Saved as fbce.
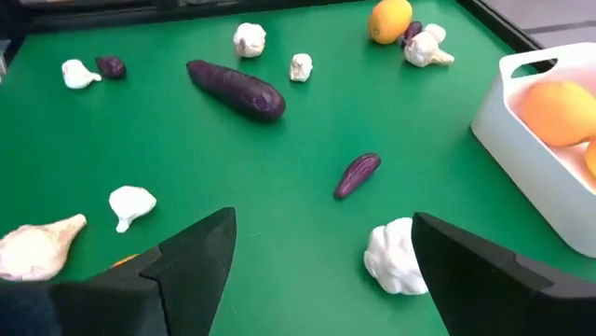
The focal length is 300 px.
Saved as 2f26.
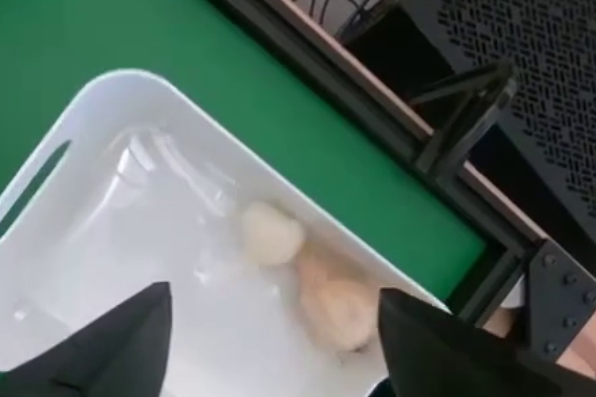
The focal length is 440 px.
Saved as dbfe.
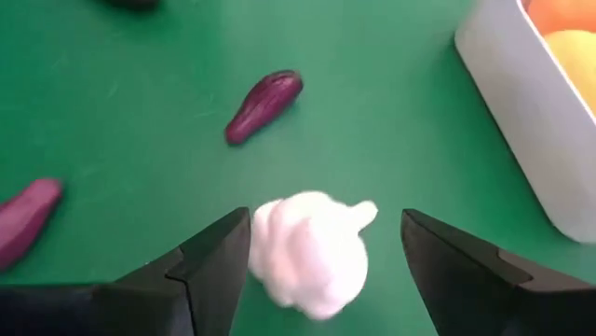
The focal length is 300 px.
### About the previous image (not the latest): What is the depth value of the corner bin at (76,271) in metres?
0.24 meters

